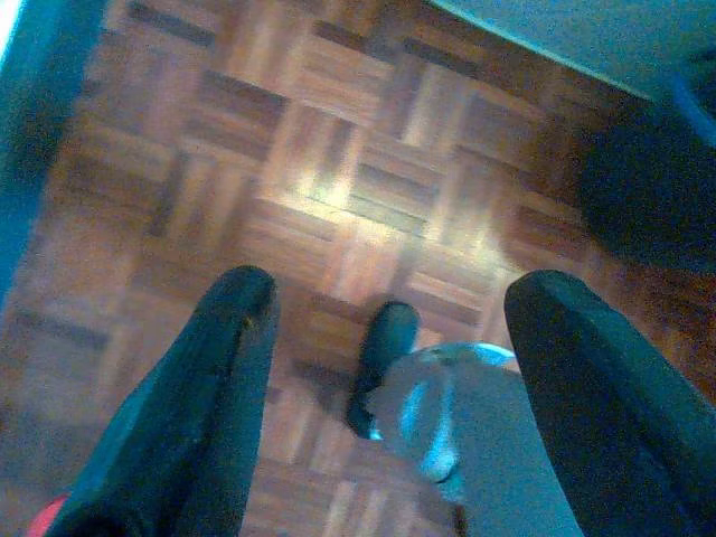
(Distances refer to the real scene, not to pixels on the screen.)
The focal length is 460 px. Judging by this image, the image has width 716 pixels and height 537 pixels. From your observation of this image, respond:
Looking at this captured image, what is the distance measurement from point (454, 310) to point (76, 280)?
522 mm

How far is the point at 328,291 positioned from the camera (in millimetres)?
649

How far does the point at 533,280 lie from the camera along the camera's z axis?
93 millimetres

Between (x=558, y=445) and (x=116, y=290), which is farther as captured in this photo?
(x=116, y=290)

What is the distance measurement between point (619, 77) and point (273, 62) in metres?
0.487

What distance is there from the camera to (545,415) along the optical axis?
8.6cm

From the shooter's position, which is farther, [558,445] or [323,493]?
[323,493]

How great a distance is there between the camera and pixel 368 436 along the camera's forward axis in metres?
0.611

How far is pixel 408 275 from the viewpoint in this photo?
0.659 metres

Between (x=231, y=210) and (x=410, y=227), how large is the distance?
25.4 centimetres

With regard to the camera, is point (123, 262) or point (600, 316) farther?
point (123, 262)

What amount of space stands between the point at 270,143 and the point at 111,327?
12.91 inches

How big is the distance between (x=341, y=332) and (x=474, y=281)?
0.206 metres

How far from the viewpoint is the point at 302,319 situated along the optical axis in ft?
2.110

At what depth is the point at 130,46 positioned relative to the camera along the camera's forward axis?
24.85 inches

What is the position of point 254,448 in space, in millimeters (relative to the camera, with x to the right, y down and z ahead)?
(-20, 33, 84)

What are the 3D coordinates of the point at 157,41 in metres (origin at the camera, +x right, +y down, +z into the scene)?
(-0.285, -0.313, 0.632)

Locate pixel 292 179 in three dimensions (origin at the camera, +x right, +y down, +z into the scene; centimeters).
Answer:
(-9.8, -12.4, 64.9)

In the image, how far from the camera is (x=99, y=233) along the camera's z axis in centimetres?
61.7

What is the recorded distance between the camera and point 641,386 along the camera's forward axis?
0.203 ft

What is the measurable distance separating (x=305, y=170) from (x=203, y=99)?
0.565ft
